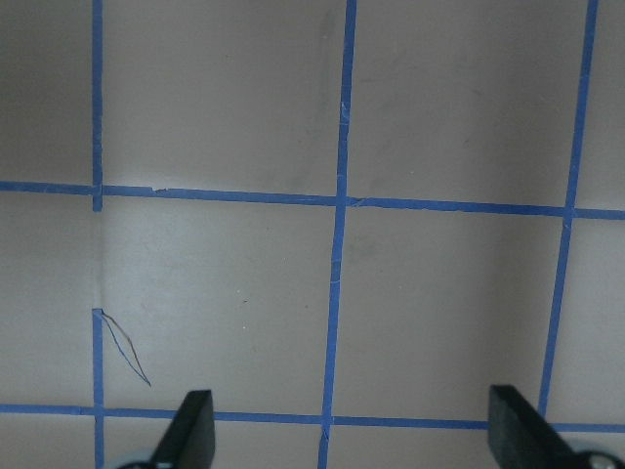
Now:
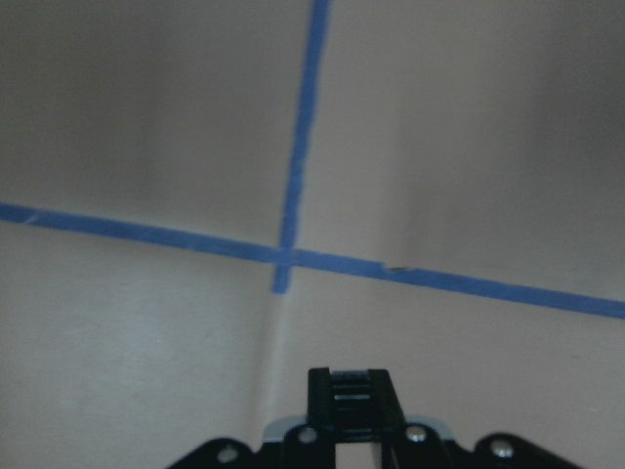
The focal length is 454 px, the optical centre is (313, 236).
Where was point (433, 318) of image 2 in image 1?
[186, 216]
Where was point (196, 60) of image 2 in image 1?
[30, 87]
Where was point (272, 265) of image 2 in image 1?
[90, 196]
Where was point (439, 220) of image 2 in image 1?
[178, 159]
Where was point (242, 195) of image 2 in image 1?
[67, 158]
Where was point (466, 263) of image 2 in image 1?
[198, 182]
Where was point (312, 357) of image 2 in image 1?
[122, 246]
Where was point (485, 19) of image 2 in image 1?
[180, 47]
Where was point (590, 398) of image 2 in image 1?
[287, 253]
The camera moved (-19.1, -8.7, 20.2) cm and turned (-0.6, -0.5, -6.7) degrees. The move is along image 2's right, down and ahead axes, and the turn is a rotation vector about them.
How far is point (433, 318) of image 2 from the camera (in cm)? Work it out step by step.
Same point in image 1: (186, 216)
Lens distortion: small
Without the rotation = (186, 216) rotated by (0.6, 0.5, 6.7) degrees = (194, 197)
Parallax in x = 194 - 433 = -239 px
Pixels from centre = 194 - 313 = -119 px
Depth = (focal length * move right - pixels from centre * move ahead) / parallax = (454 * (-19.1) - (-119) * 20.2) / (-239) = (-8671.4 - (-2403.8)) / (-239) = -6267.6 / (-239) = 26.2 cm
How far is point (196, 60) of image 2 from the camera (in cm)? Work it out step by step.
Same point in image 1: (30, 87)
Lens distortion: small
Without the rotation = (30, 87) rotated by (0.6, 0.5, 6.7) degrees = (54, 51)
Parallax in x = 54 - 196 = -142 px
Pixels from centre = 54 - 313 = -259 px
Depth = (focal length * move right - pixels from centre * move ahead) / parallax = (454 * (-19.1) - (-259) * 20.2) / (-142) = (-8671.4 - (-5231.8)) / (-142) = -3439.6 / (-142) = 24.2 cm
